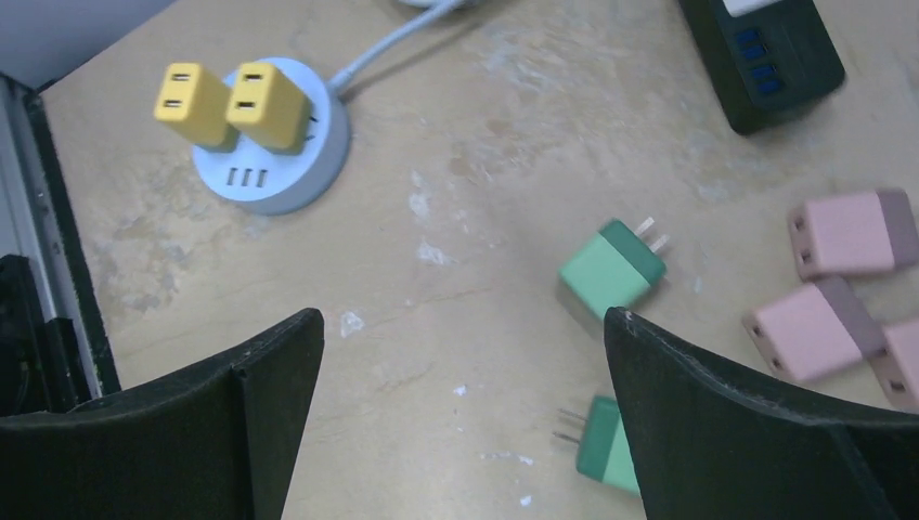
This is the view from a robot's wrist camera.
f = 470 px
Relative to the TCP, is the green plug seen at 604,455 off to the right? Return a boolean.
true

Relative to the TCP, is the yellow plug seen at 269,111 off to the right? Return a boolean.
false

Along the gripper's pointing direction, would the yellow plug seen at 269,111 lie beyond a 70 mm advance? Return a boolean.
true

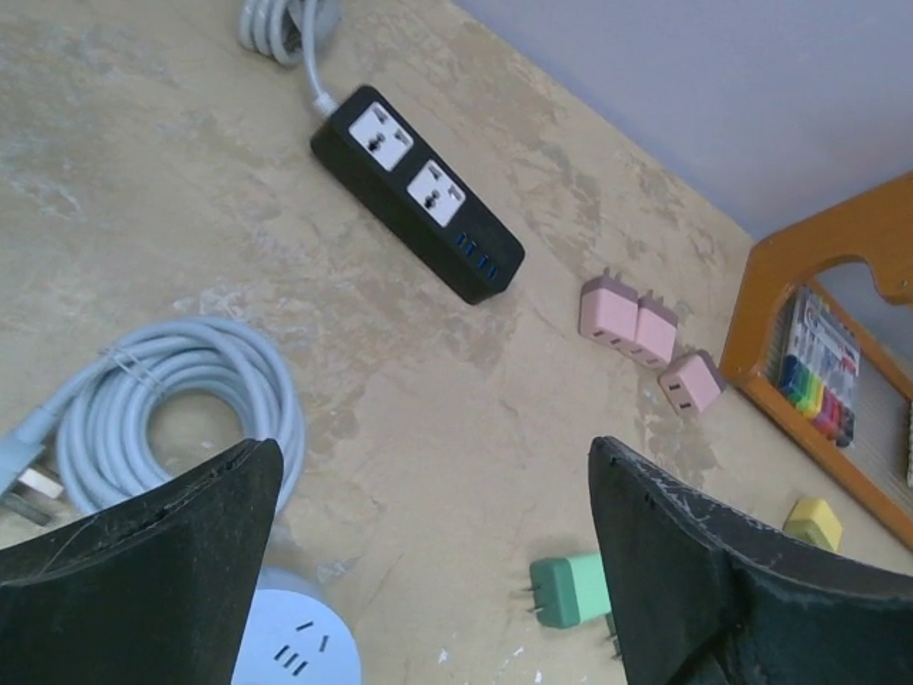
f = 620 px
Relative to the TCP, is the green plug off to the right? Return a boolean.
true

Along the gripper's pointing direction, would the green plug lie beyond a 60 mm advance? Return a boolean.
true

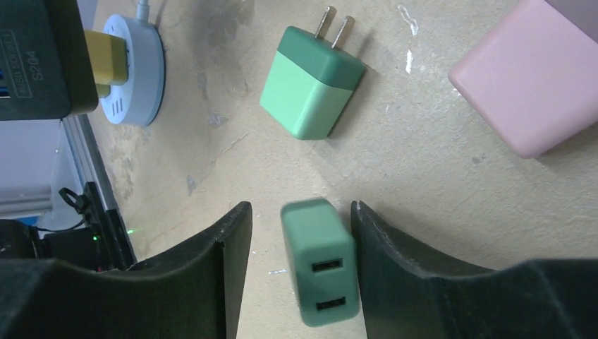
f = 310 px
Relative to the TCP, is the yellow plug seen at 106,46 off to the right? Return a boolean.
false

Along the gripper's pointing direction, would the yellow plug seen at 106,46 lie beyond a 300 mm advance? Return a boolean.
false

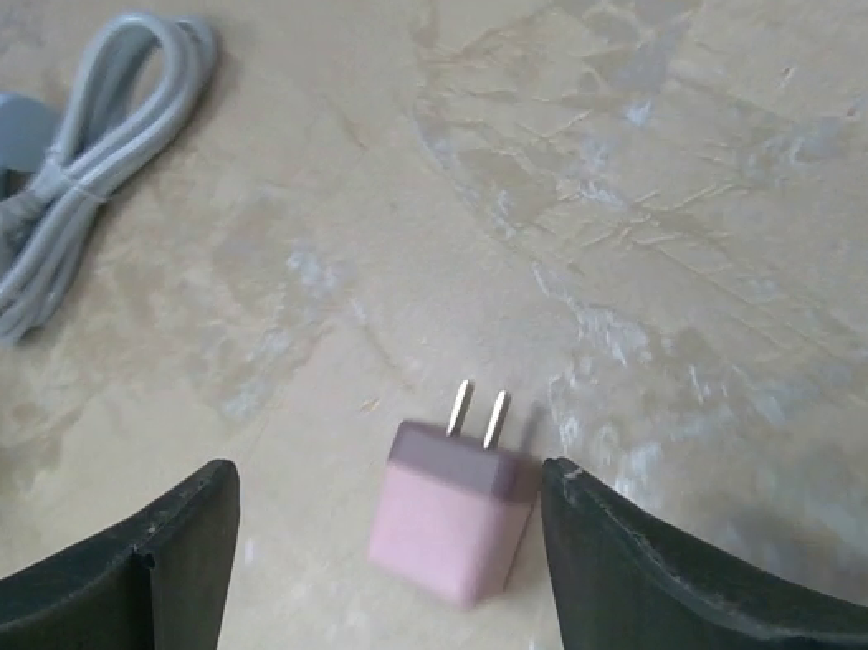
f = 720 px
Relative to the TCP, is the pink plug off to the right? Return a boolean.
true

